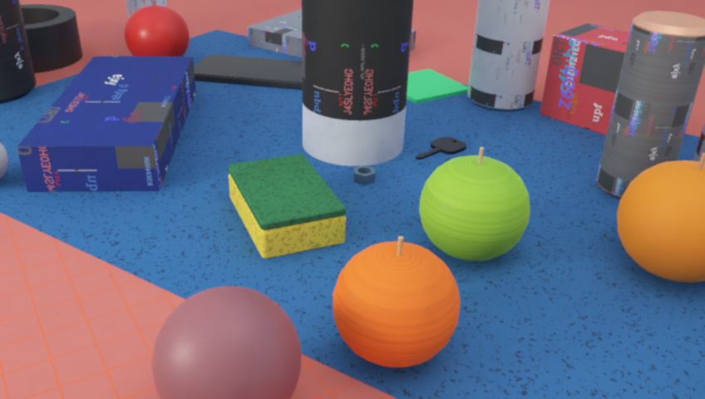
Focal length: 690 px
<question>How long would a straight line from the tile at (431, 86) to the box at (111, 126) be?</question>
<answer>339 mm</answer>
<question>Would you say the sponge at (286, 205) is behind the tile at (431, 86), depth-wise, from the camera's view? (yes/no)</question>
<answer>no</answer>
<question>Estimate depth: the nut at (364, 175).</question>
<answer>529 mm</answer>
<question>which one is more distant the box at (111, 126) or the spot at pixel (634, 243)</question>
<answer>the box at (111, 126)</answer>
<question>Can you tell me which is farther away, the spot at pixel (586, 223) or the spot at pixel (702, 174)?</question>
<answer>the spot at pixel (586, 223)</answer>
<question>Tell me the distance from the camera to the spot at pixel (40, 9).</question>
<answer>788 mm</answer>
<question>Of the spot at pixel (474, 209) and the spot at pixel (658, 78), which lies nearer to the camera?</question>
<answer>the spot at pixel (474, 209)</answer>
